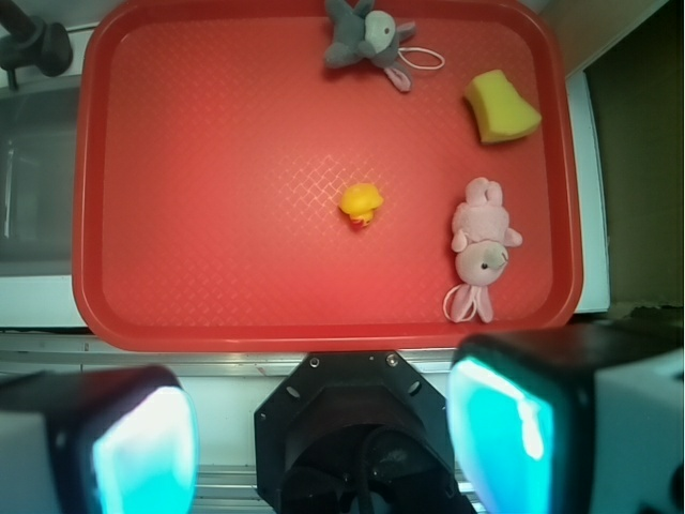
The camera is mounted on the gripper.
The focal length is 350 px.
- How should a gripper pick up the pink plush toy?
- Close gently around its soft body rather than pulling on the thin string loop.
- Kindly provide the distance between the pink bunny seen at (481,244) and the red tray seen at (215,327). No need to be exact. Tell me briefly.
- About 22 centimetres, straight-line.
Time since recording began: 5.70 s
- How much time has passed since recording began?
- 5.70 s
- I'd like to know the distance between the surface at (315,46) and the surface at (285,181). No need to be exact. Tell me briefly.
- ~12 centimetres
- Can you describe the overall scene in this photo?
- A red tray with rounded corners holds a few small items, including two plush toys, a yellow sponge-like piece and a tiny yellow figure. Below the tray are dark gripper parts with glowing blue-green surfaces. Part of a grey basin shows at the left.
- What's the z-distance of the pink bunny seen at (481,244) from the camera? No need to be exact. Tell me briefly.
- I'd say 26 centimetres.
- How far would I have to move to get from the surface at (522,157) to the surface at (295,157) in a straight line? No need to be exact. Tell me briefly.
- My estimate is 19 centimetres.
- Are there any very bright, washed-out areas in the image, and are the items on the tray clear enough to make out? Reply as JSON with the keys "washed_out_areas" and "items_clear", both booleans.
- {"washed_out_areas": true, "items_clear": true}
